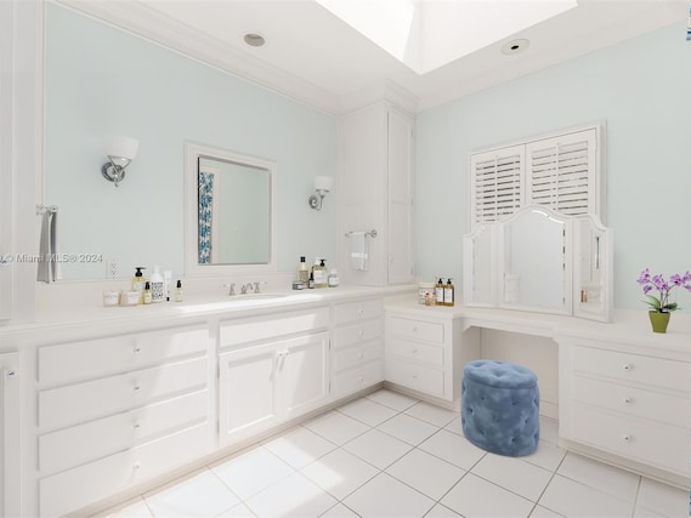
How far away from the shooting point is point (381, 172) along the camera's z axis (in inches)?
126

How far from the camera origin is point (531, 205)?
2633 mm

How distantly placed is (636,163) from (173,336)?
3.19 metres

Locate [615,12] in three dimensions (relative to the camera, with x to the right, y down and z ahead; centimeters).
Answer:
(179, -164, 225)

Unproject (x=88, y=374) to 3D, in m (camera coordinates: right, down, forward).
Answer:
(-1.19, 0.53, 1.48)

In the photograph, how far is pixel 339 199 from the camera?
11.5 ft

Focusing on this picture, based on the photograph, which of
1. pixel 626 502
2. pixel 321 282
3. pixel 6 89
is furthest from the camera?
pixel 321 282

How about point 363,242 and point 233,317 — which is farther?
point 363,242

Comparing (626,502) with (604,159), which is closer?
(626,502)

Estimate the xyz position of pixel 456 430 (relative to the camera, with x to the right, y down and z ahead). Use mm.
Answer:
(786, 1228, 2384)

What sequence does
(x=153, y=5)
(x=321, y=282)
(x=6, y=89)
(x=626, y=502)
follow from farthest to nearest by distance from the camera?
1. (x=321, y=282)
2. (x=153, y=5)
3. (x=626, y=502)
4. (x=6, y=89)

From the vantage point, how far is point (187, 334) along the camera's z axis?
1.80m

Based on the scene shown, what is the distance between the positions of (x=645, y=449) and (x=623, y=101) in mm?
2241

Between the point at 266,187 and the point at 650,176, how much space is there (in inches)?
111

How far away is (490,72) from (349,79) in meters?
1.26

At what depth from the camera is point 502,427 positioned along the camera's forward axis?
2.09m

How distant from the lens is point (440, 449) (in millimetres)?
2147

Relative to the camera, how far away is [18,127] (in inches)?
52.8

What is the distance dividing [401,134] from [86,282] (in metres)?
2.95

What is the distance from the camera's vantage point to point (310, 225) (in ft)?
10.6

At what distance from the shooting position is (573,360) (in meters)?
2.08

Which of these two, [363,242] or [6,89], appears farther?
[363,242]

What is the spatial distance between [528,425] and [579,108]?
7.64 ft
